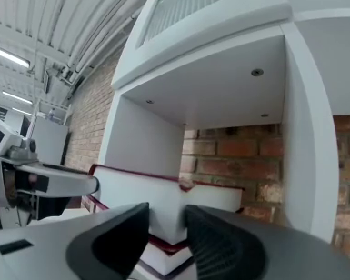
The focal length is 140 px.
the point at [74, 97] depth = 2559 millimetres
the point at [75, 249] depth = 38 millimetres
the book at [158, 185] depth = 109 millimetres
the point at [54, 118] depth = 1853 millimetres
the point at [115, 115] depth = 233 millimetres
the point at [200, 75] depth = 166 millimetres
